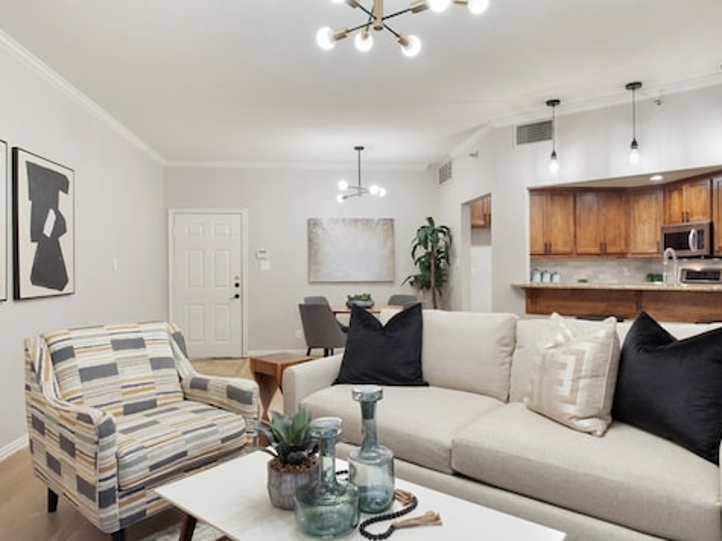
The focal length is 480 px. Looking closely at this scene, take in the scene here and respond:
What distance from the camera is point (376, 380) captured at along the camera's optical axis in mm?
2734

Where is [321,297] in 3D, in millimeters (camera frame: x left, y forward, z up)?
(515, 6282, -347)

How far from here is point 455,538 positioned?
4.21 feet

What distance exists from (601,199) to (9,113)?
5866 mm

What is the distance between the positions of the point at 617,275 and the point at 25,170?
20.3ft

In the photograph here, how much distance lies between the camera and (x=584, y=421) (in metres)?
1.90

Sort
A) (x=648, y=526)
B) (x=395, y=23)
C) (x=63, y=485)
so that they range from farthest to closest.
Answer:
(x=395, y=23), (x=63, y=485), (x=648, y=526)

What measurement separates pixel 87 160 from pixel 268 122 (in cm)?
165

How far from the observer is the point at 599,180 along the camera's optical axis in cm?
427

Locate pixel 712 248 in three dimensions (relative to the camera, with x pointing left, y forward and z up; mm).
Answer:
(-3579, 4913, 224)

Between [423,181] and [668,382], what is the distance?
528 cm

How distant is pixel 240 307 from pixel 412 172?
119 inches

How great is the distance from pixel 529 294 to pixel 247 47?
10.5ft

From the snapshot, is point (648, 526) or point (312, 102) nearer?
point (648, 526)

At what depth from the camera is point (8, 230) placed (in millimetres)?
3015

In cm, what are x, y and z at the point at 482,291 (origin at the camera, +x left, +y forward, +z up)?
(-155, 615, -26)

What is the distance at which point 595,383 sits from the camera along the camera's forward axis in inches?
76.1

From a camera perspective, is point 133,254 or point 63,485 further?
point 133,254

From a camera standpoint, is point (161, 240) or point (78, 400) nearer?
point (78, 400)

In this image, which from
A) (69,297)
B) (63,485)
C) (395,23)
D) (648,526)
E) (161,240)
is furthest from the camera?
(161,240)

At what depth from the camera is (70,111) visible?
12.8 feet

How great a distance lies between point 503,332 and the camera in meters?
2.56

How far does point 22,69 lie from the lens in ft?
10.6
